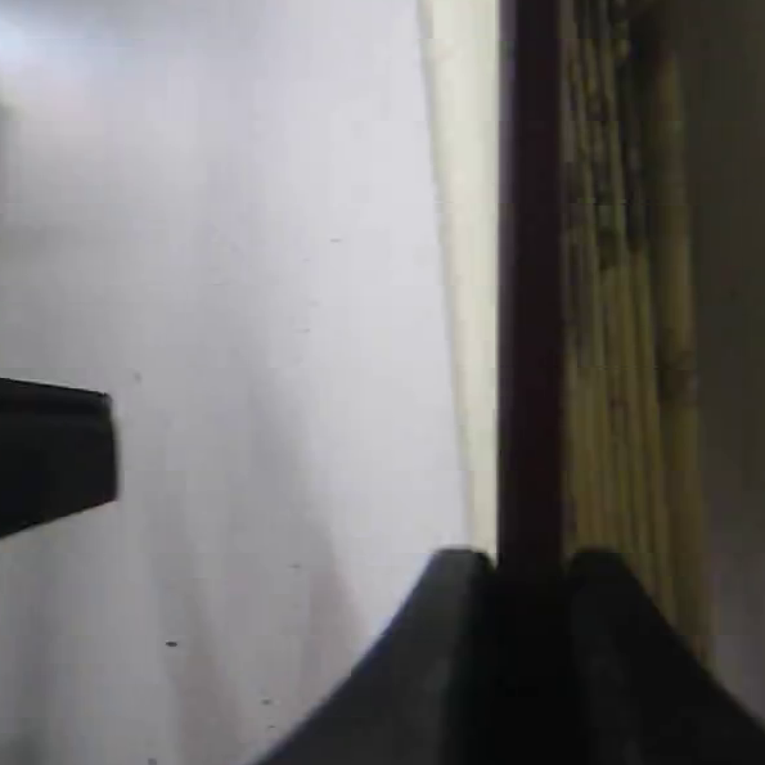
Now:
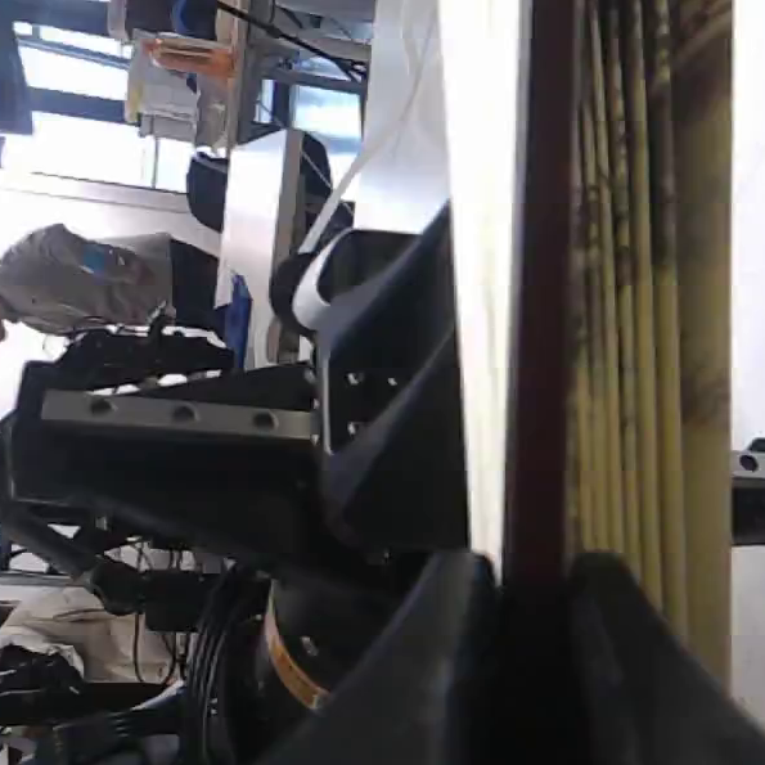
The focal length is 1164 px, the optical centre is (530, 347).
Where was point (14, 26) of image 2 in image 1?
out of view
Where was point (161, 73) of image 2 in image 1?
out of view
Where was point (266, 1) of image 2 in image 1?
out of view
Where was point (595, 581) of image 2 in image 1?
on the gripper
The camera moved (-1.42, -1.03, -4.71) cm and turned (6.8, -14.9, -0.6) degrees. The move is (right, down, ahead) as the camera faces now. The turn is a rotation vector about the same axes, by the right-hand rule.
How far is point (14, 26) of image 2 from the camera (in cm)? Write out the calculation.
In image 1: out of view, so can't triangulate
Depth ≈ 351.0 cm
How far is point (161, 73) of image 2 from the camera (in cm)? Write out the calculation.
In image 1: out of view, so can't triangulate
Depth ≈ 325.1 cm
